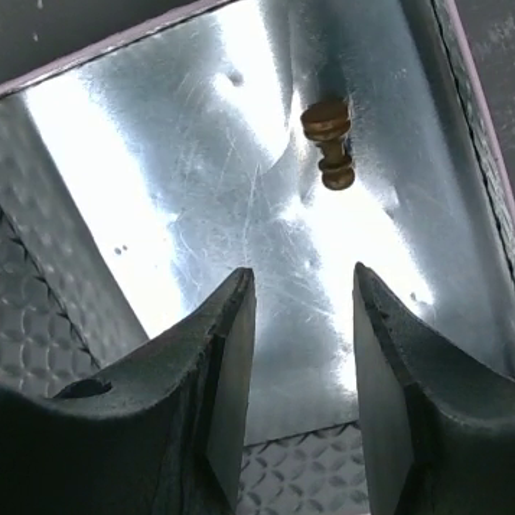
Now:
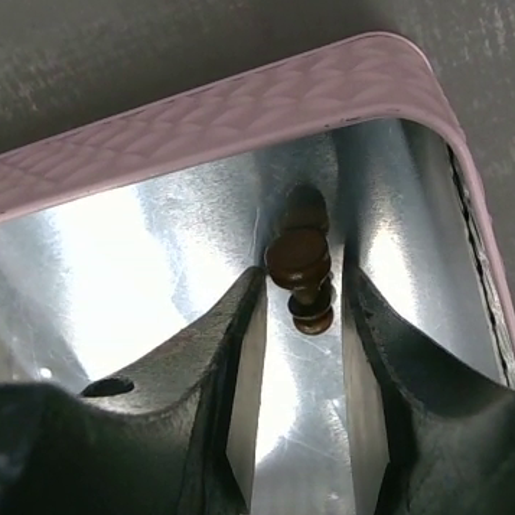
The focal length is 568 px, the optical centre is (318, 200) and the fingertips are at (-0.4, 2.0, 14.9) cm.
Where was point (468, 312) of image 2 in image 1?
[463, 173]
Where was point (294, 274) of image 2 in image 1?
[321, 124]
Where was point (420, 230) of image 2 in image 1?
[420, 93]
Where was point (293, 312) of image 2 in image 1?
[321, 168]
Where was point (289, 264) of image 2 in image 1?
[316, 118]
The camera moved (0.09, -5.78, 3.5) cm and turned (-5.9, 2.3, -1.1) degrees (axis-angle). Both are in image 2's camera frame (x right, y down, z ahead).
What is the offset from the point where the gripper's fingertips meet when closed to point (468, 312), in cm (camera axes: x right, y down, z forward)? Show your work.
In image 1: (463, 173)
Lens distortion: small
Without the rotation = (463, 173) rotated by (5.9, -2.3, 1.1) degrees = (441, 117)
Parallax in y = 117 - 312 = -195 px
Pixels from centre = 117 - 200 = -83 px
Depth = (focal length × move down - pixels from centre × move ahead) / parallax = (568 × (-5.78) - (-83) × 3.5) / (-195) = (-3283.04 - (-290.5)) / (-195) = -2992.54 / (-195) = 15.3 cm
Right of the camera = (x - centre x) × depth / focal length = (468 - 318) × 15.3 / 568 = 4.0 cm
Down from the camera = (y - centre y) × depth / focal length = (312 - 200) × 15.3 / 568 = 3.0 cm
Offset = (right, down, depth) - fingertips = (4.0, 3.0, 15.3) - (-0.4, 2.0, 14.9) = (4.4, 1.0, 0.4) cm
Between the fingers? maybe
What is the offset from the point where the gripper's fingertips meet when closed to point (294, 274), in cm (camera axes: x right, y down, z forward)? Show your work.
In image 1: (321, 124)
Lens distortion: small
Without the rotation = (321, 124) rotated by (5.9, -2.3, 1.1) degrees = (300, 63)
Parallax in y = 63 - 274 = -211 px
Pixels from centre = 63 - 200 = -137 px
Depth = (focal length × move down - pixels from centre × move ahead) / parallax = (568 × (-5.78) - (-137) × 3.5) / (-211) = (-3283.04 - (-479.5)) / (-211) = -2803.54 / (-211) = 13.3 cm
Right of the camera = (x - centre x) × depth / focal length = (294 - 318) × 13.3 / 568 = -0.6 cm
Down from the camera = (y - centre y) × depth / focal length = (274 - 200) × 13.3 / 568 = 1.7 cm
Offset = (right, down, depth) - fingertips = (-0.6, 1.7, 13.3) - (-0.4, 2.0, 14.9) = (-0.2, -0.3, -1.6) cm
Between the fingers? maybe
